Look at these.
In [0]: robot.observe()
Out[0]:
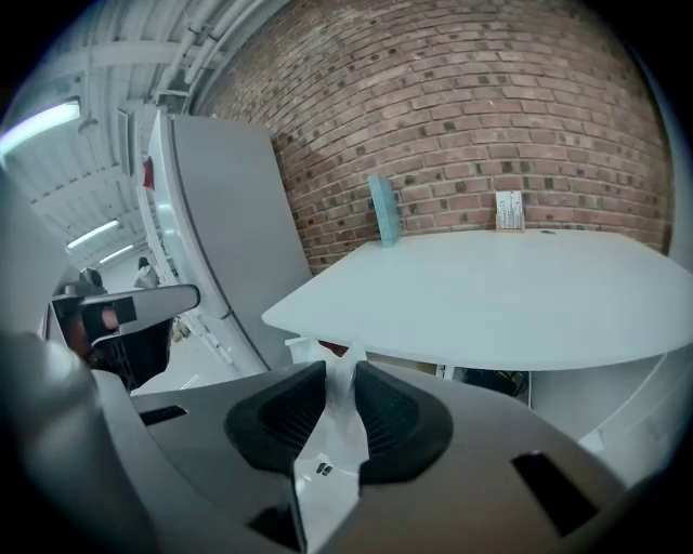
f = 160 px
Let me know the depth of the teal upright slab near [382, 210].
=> That's 50.3 centimetres.
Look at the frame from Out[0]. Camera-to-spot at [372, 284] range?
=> 33.1 centimetres, roughly.
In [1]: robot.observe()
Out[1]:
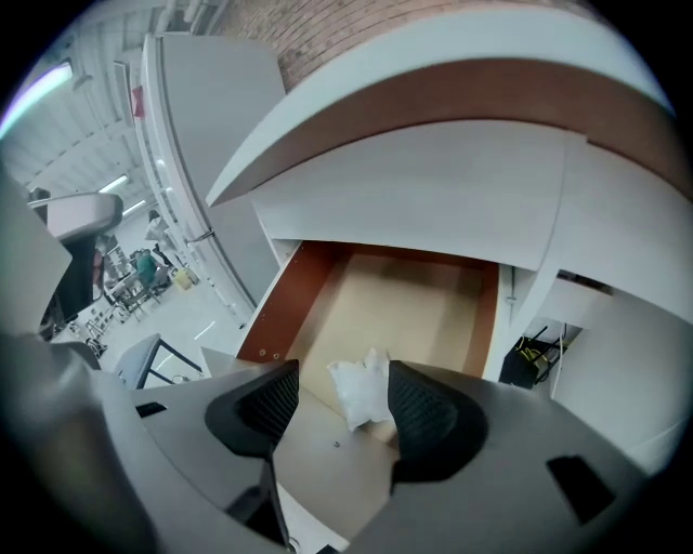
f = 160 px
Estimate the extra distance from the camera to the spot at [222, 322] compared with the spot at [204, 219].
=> Around 74.4 centimetres deeper.
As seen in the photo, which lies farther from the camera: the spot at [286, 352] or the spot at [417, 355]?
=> The spot at [286, 352].
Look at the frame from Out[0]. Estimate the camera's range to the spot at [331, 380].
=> Roughly 10.3 centimetres from the viewpoint.
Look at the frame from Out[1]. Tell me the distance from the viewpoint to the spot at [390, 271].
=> It's 28.4 centimetres away.
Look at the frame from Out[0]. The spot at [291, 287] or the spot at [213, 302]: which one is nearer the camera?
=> That would be the spot at [213, 302].
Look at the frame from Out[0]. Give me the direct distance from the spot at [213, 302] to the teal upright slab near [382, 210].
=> My estimate is 66.5 centimetres.
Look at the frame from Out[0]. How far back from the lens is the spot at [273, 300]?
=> The camera is 69.5 centimetres from the spot at [273, 300].
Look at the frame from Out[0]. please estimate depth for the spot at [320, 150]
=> It's about 64.1 centimetres away.
